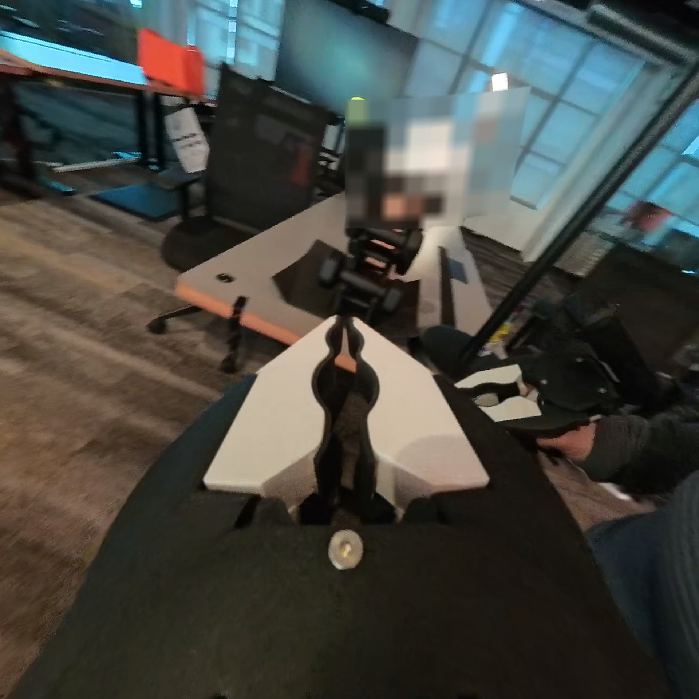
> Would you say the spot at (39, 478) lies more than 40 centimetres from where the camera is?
yep
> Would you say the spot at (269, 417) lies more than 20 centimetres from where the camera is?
nope
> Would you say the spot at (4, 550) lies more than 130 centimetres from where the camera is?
nope
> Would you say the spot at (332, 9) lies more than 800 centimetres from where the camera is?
nope
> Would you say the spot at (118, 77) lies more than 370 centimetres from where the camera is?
nope
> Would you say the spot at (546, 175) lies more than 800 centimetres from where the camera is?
nope
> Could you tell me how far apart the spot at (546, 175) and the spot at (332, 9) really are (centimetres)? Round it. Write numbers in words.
three hundred ninety-four centimetres
